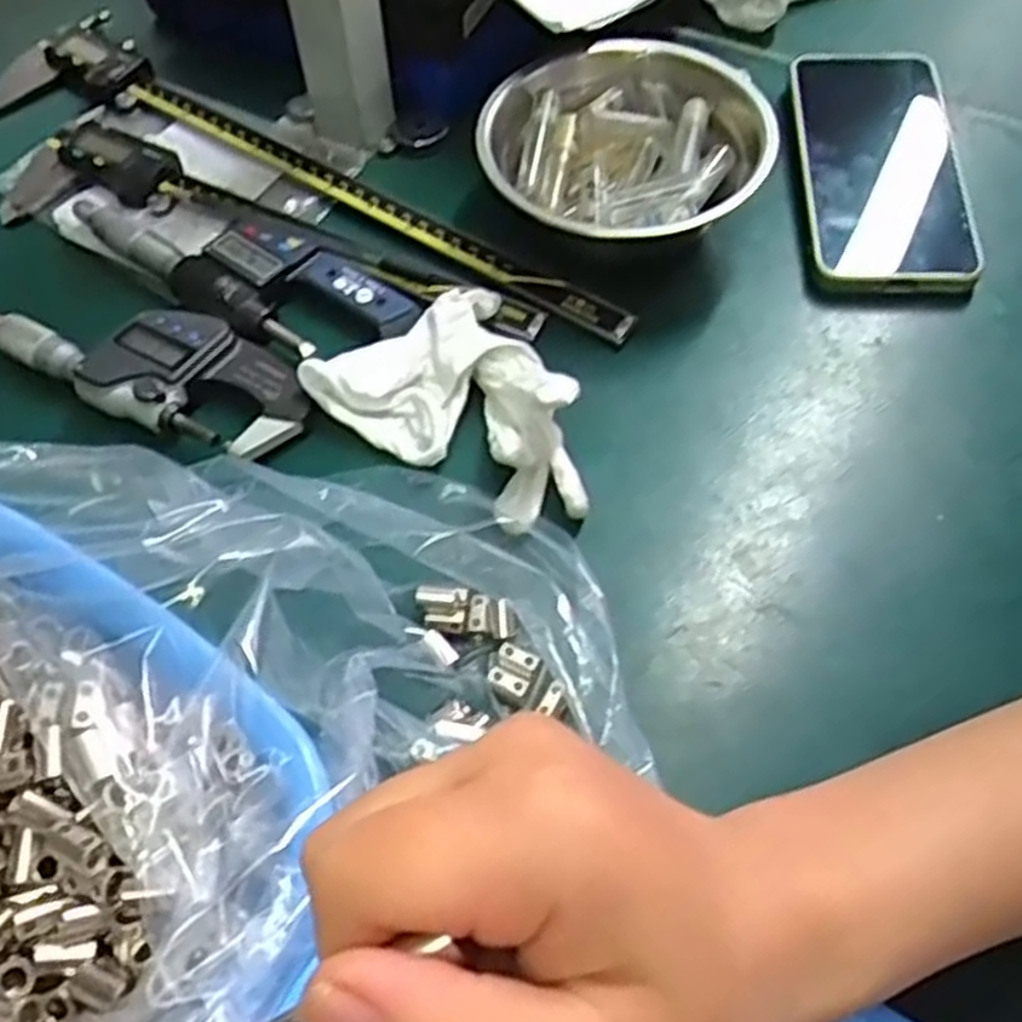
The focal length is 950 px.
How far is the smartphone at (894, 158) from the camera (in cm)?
44.7
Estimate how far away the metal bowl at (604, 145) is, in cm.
43.7
